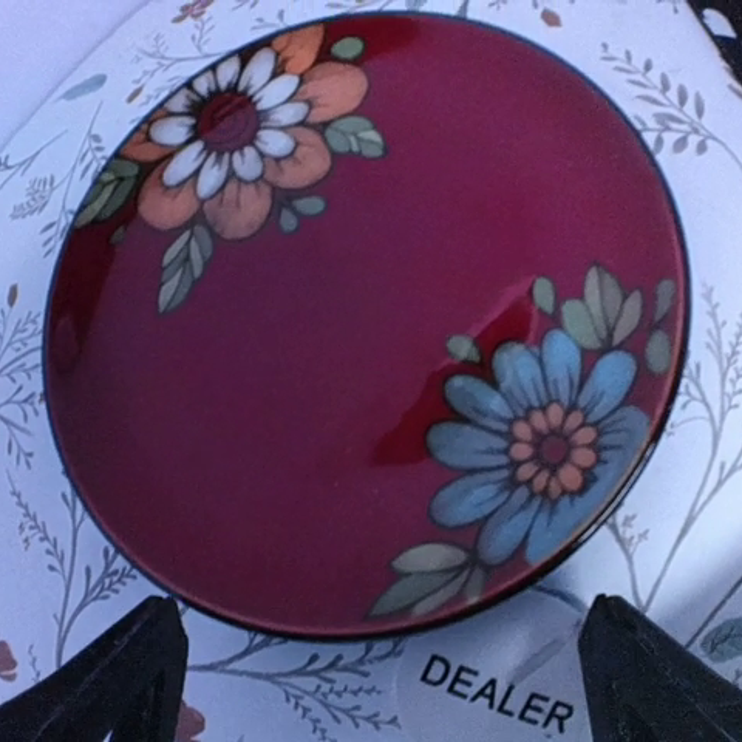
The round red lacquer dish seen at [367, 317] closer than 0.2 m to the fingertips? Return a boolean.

true

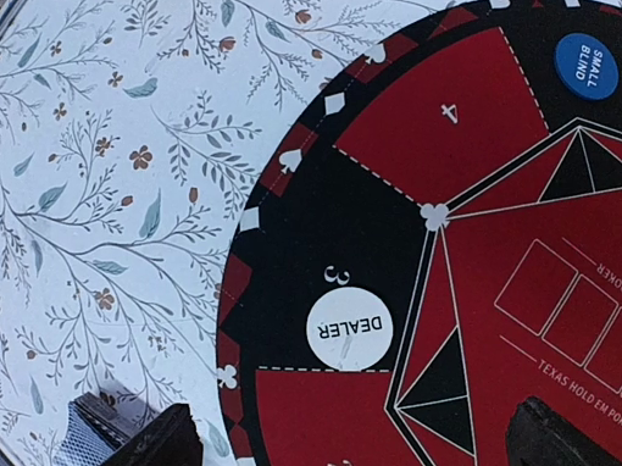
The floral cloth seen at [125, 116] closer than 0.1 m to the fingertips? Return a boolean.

false

